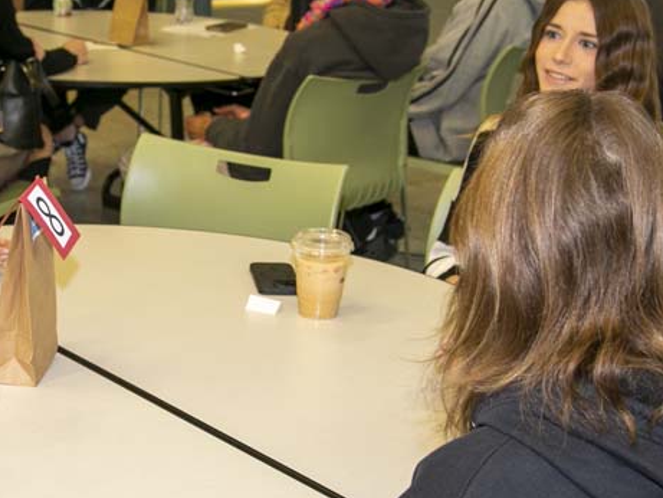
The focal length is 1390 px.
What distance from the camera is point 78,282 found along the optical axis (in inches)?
95.5

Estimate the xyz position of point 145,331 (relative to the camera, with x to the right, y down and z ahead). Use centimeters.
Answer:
(-30, 13, 221)

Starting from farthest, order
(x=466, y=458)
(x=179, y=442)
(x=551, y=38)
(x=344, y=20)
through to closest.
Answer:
1. (x=344, y=20)
2. (x=551, y=38)
3. (x=179, y=442)
4. (x=466, y=458)

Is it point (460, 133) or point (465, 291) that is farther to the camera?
point (460, 133)

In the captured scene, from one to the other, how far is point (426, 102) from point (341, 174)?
6.13 feet

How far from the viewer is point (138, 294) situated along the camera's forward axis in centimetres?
239

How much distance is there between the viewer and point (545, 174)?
53.5 inches

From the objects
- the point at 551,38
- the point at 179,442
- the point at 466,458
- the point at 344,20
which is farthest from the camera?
the point at 344,20

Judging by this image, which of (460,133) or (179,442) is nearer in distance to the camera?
(179,442)

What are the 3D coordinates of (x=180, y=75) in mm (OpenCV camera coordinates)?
(-486, -559, 4483)

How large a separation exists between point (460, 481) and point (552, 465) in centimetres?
8

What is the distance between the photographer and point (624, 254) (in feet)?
4.43

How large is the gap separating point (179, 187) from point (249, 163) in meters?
0.17

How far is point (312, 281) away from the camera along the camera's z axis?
7.49 ft

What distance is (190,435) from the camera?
6.05ft

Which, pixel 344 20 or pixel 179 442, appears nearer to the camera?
pixel 179 442

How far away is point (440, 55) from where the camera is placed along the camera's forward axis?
184 inches

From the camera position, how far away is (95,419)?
1.86 meters

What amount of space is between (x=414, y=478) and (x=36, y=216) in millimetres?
759

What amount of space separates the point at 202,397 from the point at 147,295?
0.46 metres

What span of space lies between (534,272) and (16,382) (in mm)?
876

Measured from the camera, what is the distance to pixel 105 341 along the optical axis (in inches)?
84.6

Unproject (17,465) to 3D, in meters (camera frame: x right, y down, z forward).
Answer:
(-0.39, 0.27, 1.70)
